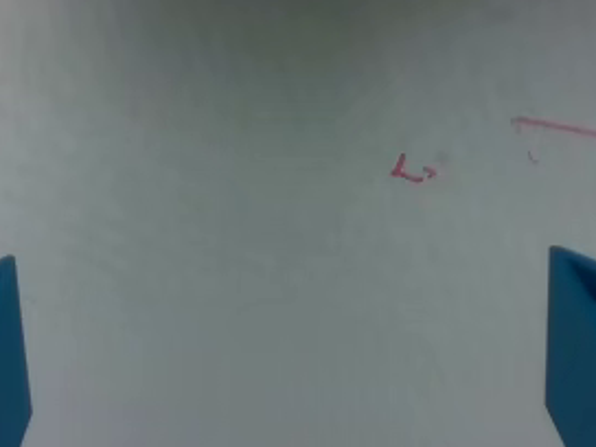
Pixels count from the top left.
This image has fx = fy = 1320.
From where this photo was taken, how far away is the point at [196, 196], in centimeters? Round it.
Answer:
I'd estimate 45 centimeters.
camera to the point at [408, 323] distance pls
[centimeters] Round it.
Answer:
The point at [408, 323] sits about 47 centimeters away.
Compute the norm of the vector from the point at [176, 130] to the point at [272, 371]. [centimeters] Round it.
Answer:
approx 10 centimeters
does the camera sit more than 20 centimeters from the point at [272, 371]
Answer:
yes
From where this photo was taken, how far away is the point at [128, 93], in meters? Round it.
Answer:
That's 0.43 meters.
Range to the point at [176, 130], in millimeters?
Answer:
The camera is 435 millimeters from the point at [176, 130].
